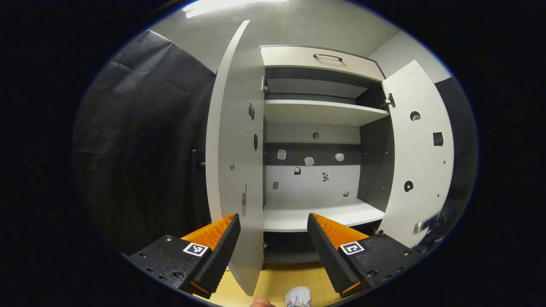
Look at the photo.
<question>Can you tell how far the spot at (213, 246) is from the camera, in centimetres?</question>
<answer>around 7.4 centimetres</answer>
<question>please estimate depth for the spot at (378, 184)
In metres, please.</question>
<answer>around 0.407 metres</answer>
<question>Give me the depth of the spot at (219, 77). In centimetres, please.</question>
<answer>around 12.1 centimetres</answer>
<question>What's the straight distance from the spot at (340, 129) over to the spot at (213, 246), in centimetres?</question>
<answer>around 63.9 centimetres</answer>
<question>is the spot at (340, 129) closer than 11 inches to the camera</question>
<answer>no</answer>
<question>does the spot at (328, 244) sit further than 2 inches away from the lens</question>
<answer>yes</answer>
